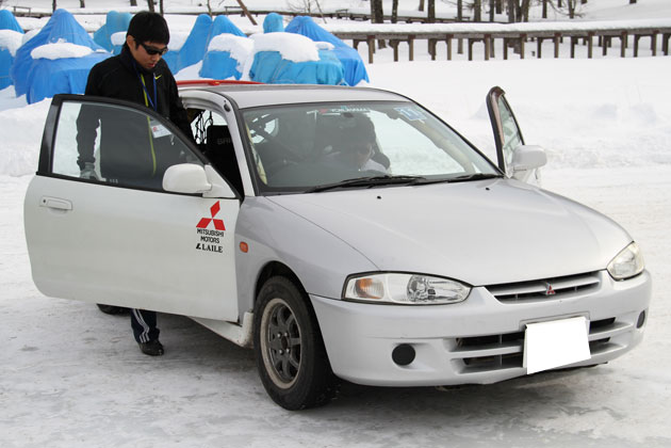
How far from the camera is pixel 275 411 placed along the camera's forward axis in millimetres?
4445

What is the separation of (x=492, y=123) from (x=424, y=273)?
2848mm

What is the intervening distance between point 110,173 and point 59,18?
1684 centimetres

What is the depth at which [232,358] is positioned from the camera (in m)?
5.39

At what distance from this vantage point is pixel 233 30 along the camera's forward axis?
20.5m

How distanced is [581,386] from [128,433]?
2.17m

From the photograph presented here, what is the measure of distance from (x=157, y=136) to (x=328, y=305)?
1.73m

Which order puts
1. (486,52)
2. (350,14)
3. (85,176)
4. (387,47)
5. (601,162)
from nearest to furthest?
(85,176) < (601,162) < (486,52) < (387,47) < (350,14)

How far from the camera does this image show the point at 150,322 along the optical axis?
213 inches

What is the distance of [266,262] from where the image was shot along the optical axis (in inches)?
175

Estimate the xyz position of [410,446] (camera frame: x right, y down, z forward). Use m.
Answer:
(0.31, 0.92, 3.95)

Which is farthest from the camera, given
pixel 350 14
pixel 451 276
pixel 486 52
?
pixel 350 14

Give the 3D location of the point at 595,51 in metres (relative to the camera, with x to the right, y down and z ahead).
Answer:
(11.95, -7.89, 43.75)

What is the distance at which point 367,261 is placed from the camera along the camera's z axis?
3.97m

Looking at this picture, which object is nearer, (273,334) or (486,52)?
(273,334)

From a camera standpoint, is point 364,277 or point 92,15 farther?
point 92,15

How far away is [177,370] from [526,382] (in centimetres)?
186

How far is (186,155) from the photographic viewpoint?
201 inches

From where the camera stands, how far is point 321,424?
14.0ft

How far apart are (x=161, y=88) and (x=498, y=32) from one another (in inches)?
893

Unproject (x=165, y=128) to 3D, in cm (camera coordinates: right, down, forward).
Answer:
(-92, -52, 518)

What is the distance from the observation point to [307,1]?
6925 centimetres

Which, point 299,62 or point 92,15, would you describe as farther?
point 92,15
